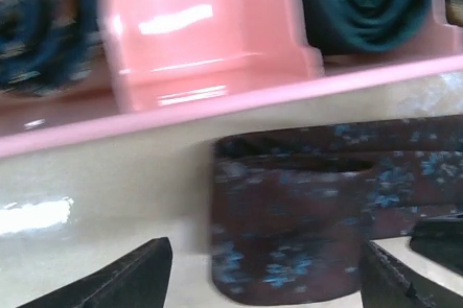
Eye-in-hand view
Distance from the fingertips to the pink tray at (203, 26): eleven centimetres.
